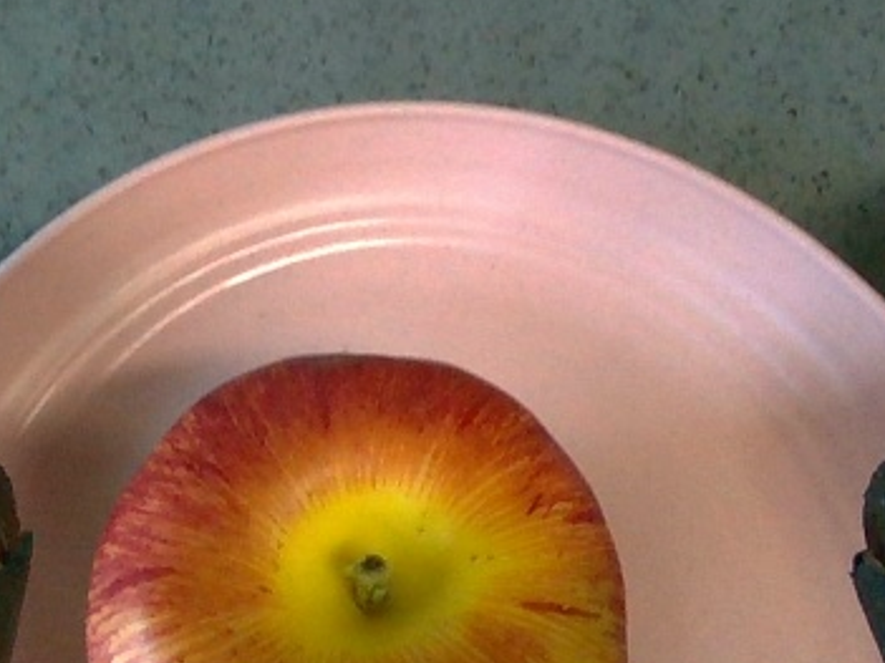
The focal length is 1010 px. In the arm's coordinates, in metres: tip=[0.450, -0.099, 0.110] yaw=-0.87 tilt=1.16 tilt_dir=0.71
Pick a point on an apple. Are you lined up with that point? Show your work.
Apple: pixel (359, 586)
Going straight down, the gripper lands at: (404, 563)
Gap right in the picture ≈ -0.005 m
Gap up in the picture ≈ -0.003 m
Picture right, in the arm's axes = (cos(yaw), sin(yaw)) = (cos(-0.87), sin(-0.87)) = (0.645, -0.764)
Picture up, in the arm's axes = (-sin(yaw), cos(yaw)) = (0.764, 0.645)
Move = gap right * picture right + gap up * picture up = -0.005 * (0.645, -0.764) + (-0.003) * (0.764, 0.645) = (-0.006, 0.002) m
Goal = tip + move = (0.450, -0.099) + (-0.006, 0.002) = (0.444, -0.097) m
Length of the move = sqrt((-0.006)^2 + 0.002^2) = 0.006 m
Lined up (within 0.02 m)? 0.006 < 0.02, so yes
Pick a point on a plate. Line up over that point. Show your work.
Plate: pixel (727, 384)
Going straight down, the gripper lands at: (404, 563)
Gap right in the picture ≈ 0.070 m
Gap up in the picture ≈ 0.057 m
Picture right, in the arm's axes = (cos(yaw), sin(yaw)) = (cos(-0.87), sin(-0.87)) = (0.645, -0.764)
Picture up, in the arm's axes = (-sin(yaw), cos(yaw)) = (0.764, 0.645)
Move = gap right * picture right + gap up * picture up = 0.070 * (0.645, -0.764) + 0.057 * (0.764, 0.645) = (0.089, -0.017) m
Goal = tip + move = (0.450, -0.099) + (0.089, -0.017) = (0.539, -0.116) m
Length of the move = sqrt(0.089^2 + (-0.017)^2) = 0.091 m
Lined up to begin with (within 0.02 m)? 0.091 >= 0.02, so no
